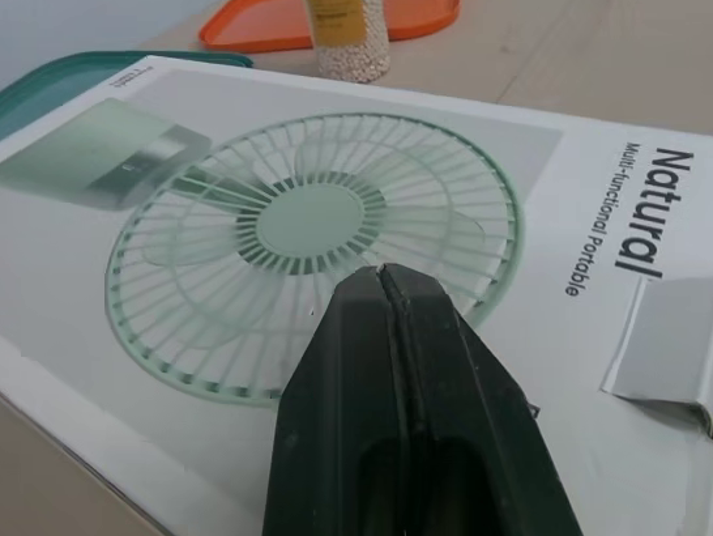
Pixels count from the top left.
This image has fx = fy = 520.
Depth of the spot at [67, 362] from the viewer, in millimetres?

121 millimetres

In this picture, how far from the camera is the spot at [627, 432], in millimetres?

93 millimetres

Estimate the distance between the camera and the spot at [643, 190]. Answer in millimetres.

126 millimetres

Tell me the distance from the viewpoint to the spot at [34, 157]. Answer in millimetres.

195 millimetres

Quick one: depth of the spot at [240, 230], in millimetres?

142 millimetres

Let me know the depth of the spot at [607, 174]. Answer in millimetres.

132 millimetres

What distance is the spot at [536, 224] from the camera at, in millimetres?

127 millimetres

